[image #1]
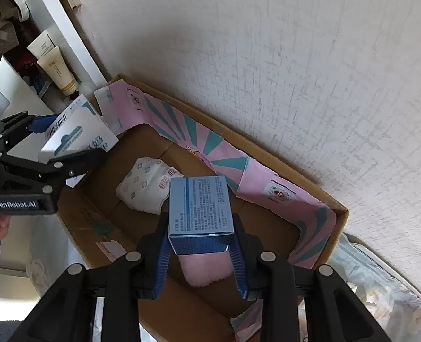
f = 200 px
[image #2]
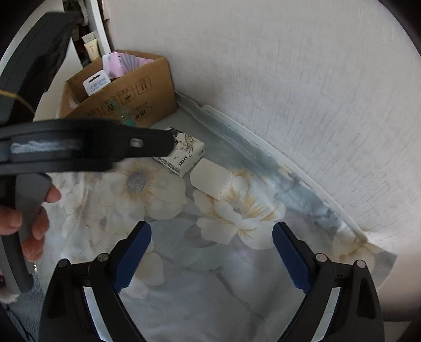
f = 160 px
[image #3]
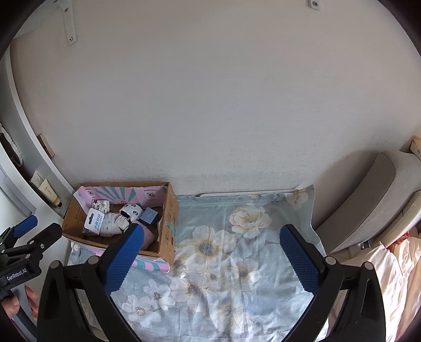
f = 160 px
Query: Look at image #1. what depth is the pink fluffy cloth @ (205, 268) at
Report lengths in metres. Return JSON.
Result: {"answer_m": 0.192}
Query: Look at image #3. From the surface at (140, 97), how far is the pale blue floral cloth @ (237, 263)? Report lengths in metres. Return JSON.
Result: {"answer_m": 0.379}
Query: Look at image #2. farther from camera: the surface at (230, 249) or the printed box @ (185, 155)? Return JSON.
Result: {"answer": "printed box @ (185, 155)"}
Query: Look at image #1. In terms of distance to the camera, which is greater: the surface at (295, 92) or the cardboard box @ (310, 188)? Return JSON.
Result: {"answer": "cardboard box @ (310, 188)"}
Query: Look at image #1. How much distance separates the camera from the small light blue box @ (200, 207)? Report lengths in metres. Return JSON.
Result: {"answer_m": 0.106}
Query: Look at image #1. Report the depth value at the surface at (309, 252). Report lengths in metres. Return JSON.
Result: {"answer_m": 0.149}
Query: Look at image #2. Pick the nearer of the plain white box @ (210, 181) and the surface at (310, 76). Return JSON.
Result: {"answer": "surface at (310, 76)"}
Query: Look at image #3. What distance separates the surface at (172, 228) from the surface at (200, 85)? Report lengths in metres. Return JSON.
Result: {"answer_m": 0.288}
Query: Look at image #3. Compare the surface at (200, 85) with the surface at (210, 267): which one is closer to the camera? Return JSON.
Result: {"answer": "surface at (200, 85)"}
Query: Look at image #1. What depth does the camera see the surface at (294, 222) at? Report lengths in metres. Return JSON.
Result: {"answer_m": 0.215}
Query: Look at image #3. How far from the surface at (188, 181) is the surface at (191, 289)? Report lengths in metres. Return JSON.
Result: {"answer_m": 0.240}
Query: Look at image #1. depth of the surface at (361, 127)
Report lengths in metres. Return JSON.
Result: {"answer_m": 0.094}
